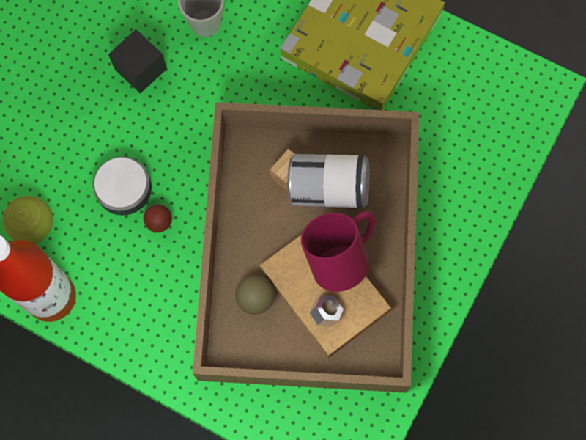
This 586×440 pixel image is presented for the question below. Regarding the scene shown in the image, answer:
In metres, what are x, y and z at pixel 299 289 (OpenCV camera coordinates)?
(0.010, 0.100, 1.611)

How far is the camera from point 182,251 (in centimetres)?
166.1

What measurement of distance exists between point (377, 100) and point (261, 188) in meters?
0.22

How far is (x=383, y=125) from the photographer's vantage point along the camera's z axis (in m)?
1.67

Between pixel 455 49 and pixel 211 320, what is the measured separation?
56.7 cm

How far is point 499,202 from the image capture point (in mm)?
1671

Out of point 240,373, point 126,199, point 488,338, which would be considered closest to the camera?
point 240,373

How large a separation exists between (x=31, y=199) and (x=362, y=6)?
0.58 meters

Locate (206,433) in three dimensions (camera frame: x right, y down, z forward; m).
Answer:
(-0.172, 0.421, 2.206)

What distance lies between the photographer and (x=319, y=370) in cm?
160.6

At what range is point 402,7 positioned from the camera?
171.7 cm

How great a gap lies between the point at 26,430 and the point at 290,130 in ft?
3.01

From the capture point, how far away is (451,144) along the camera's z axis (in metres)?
1.70

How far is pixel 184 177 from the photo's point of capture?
1692 millimetres

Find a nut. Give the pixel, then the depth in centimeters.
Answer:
(320, 313), 156.2 centimeters

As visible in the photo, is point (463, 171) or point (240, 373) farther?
point (463, 171)

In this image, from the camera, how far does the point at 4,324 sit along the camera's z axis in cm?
227.3

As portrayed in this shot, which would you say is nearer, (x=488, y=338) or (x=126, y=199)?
(x=126, y=199)
